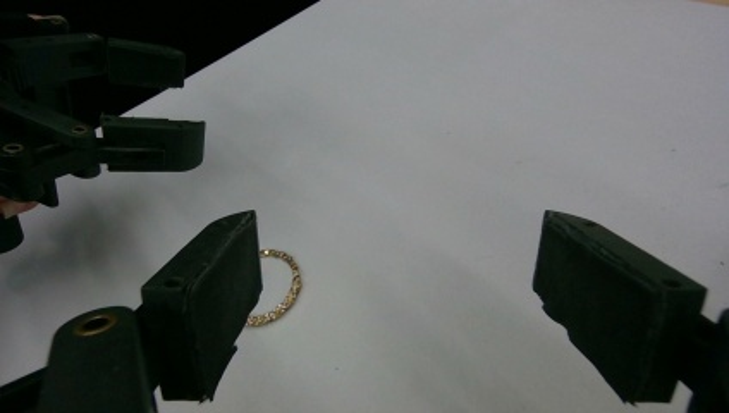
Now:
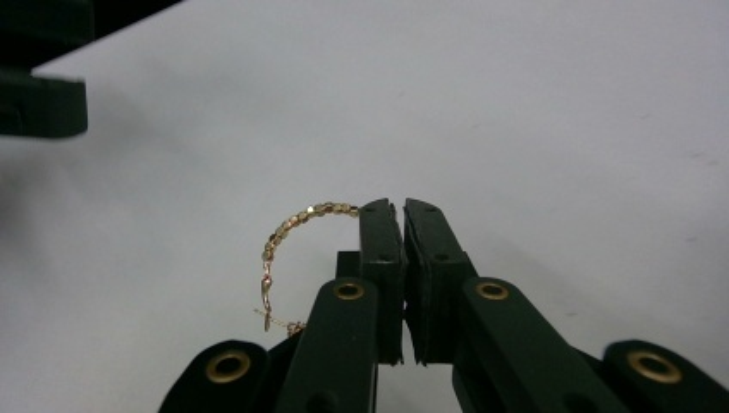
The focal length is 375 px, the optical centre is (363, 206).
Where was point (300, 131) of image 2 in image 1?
[364, 164]
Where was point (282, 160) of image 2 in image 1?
[352, 190]
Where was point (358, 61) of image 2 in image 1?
[409, 98]
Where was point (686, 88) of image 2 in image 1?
[712, 122]
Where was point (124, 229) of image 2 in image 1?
hidden
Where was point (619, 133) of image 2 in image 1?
[651, 164]
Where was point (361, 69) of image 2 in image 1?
[413, 106]
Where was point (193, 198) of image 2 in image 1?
[278, 224]
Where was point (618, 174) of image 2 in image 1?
[651, 202]
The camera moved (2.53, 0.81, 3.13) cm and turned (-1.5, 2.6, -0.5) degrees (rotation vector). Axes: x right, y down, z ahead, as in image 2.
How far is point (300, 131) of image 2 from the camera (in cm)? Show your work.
In image 1: (364, 164)
Lens distortion: small
With the camera's turn undone = (364, 164) rotated by (1.5, -2.6, 0.5) degrees = (347, 154)
Disparity in x = 347 − 300 = 47 px
Pixels from centre = 347 − 363 = -16 px
Depth = (focal length × move right − pixels from centre × move ahead) ÷ disparity = (375 × 2.53 − (-16) × 3.13) ÷ 47 = (948.75 − (-50.08)) ÷ 47 = 998.83 ÷ 47 = 21.3 cm
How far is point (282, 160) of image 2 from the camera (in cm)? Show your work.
In image 1: (352, 190)
Lens distortion: small
With the camera's turn undone = (352, 190) rotated by (1.5, -2.6, 0.5) degrees = (335, 180)
Disparity in x = 335 − 282 = 53 px
Pixels from centre = 335 − 363 = -28 px
Depth = (focal length × move right − pixels from centre × move ahead) ÷ disparity = (375 × 2.53 − (-28) × 3.13) ÷ 53 = (948.75 − (-87.64)) ÷ 53 = 1036.39 ÷ 53 = 19.6 cm
